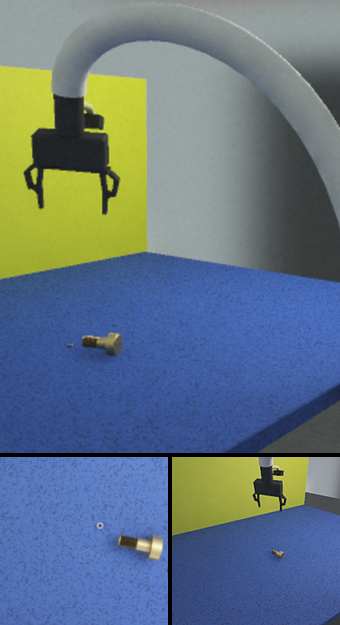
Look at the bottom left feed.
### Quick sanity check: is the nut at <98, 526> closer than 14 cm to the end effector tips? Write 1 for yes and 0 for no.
0

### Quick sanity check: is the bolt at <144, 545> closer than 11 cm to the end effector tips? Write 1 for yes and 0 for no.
0

